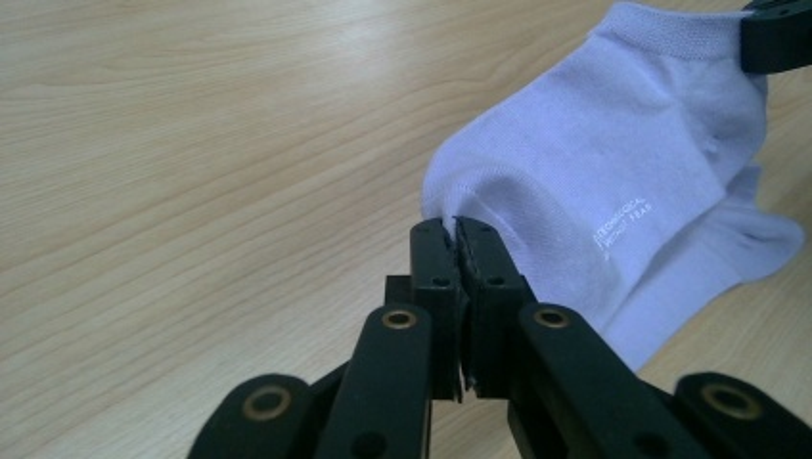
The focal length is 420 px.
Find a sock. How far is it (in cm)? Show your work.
Location: (602, 157)
Endpoints: (543, 75), (694, 218)
Apparent size = √((694 - 543)² + (218 - 75)²) = 208 px
Real size ≈ 7.5 cm
Depth = focal length · real size / apparent size = 420 · 7.5 / 208 = 15.1 cm
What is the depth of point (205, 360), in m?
0.16
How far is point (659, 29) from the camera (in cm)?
14.8
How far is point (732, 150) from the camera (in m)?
0.16
